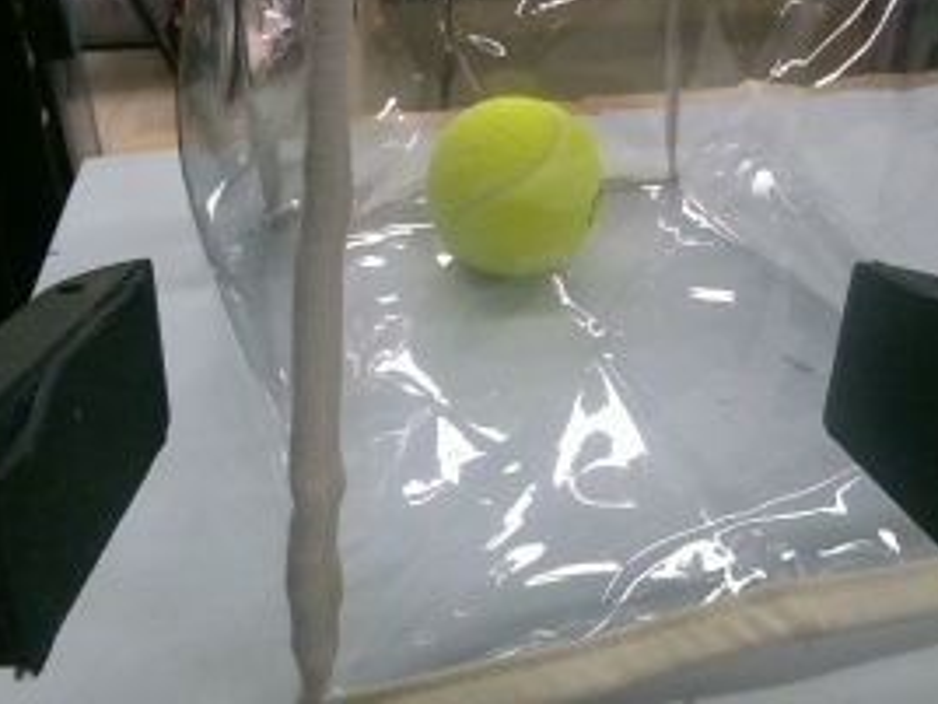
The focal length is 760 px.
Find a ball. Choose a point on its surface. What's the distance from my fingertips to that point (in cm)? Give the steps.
Where the fingertips would meet: at (484, 297), depth ≈ 11.2 cm
Ball: at (516, 183), depth ≈ 27.0 cm
Forward = object depth − fingertip depth = 27.0 − 11.2 = 15.8 cm
Right of the fingertips ≈ 2.5 cm
Down from the fingertips ≈ -3.8 cm
Distance = √(forward² + right² + down²) = √(15.8² + 2.5² + (-3.8)²) = 16.4 cm
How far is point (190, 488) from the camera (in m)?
0.202
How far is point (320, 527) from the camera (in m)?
0.120
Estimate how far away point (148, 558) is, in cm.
18.2
